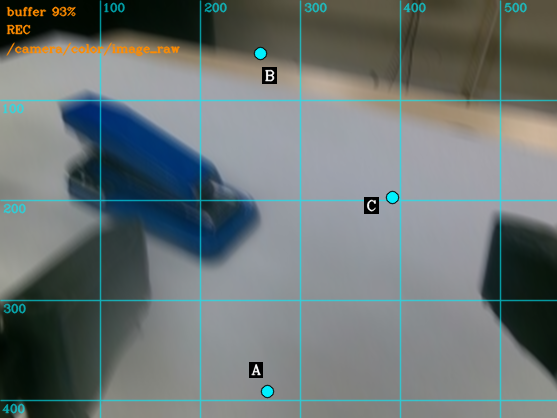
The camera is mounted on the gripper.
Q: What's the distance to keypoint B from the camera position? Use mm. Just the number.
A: 1586
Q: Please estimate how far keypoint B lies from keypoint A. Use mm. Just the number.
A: 1608
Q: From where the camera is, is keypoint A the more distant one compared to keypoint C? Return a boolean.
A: false
